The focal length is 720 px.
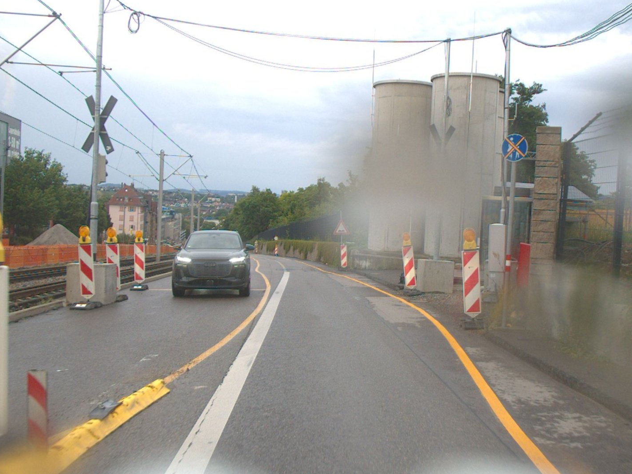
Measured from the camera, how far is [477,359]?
30.0 ft

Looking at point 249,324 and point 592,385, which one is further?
point 249,324

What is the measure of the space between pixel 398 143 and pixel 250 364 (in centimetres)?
2783

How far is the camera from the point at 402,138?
116 ft

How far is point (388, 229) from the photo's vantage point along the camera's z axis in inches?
1405

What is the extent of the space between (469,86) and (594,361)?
25605 millimetres

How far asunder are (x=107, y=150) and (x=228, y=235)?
4.68 metres

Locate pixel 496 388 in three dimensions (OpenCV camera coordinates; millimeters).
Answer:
(1857, 1484, 7303)

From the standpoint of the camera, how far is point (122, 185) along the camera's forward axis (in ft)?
55.4

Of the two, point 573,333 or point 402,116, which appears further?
point 402,116

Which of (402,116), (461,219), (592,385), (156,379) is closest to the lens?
(592,385)

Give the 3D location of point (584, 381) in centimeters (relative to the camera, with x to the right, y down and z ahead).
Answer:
(277, 142, 731)

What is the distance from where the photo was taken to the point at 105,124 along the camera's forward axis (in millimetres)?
16276

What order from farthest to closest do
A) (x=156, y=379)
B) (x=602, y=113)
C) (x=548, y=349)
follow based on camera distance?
(x=602, y=113), (x=548, y=349), (x=156, y=379)

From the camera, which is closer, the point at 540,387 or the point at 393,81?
the point at 540,387

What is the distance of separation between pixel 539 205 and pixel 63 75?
13.8 meters

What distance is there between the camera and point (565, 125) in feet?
35.4

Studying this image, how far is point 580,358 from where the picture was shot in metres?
8.65

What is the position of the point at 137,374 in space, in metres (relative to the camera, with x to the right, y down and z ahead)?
(-1.99, 1.45, 8.04)

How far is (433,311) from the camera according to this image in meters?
14.9

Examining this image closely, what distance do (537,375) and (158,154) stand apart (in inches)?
1763

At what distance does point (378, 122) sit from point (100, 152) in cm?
2182

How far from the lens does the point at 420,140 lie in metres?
35.4
